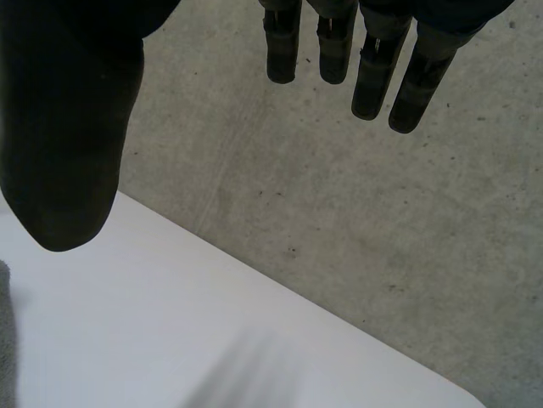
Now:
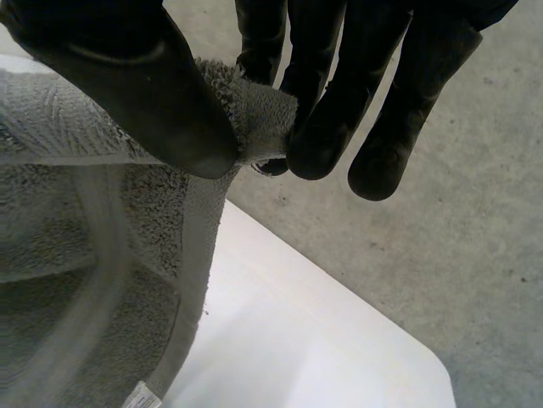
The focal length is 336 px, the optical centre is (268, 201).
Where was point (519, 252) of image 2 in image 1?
[539, 277]
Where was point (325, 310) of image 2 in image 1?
[359, 366]
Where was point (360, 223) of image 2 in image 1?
[375, 267]
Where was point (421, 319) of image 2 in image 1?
[452, 358]
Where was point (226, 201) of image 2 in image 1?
[233, 259]
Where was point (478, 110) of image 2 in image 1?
[476, 146]
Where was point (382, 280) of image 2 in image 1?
[406, 323]
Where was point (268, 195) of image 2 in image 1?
[276, 248]
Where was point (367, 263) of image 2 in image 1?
[389, 307]
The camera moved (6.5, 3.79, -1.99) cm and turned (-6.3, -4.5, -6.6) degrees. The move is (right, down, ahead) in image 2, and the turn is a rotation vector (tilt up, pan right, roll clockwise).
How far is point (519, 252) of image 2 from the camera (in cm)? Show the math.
Match in image 1: (539, 277)
Lens distortion: small
Corrected for the turn = (539, 277) rotated by (6.3, 4.5, 6.6) degrees = (569, 276)
Shift in x = 569 - 519 = 50 px
Pixels from centre = 569 - 268 = 301 px
Depth = (focal length * move right - pixels from centre * move ahead) / shift = (336 * 6.5 - 301 * (-1.99)) / 50 = (2184 - (-598.99)) / 50 = 2782.99 / 50 = 55.7 cm
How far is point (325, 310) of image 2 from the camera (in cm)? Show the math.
Match in image 1: (359, 366)
Lens distortion: small
Corrected for the turn = (359, 366) rotated by (6.3, 4.5, 6.6) degrees = (366, 336)
Shift in x = 366 - 325 = 41 px
Pixels from centre = 366 - 268 = 98 px
Depth = (focal length * move right - pixels from centre * move ahead) / shift = (336 * 6.5 - 98 * (-1.99)) / 41 = (2184 - (-195.02)) / 41 = 2379.02 / 41 = 58.0 cm
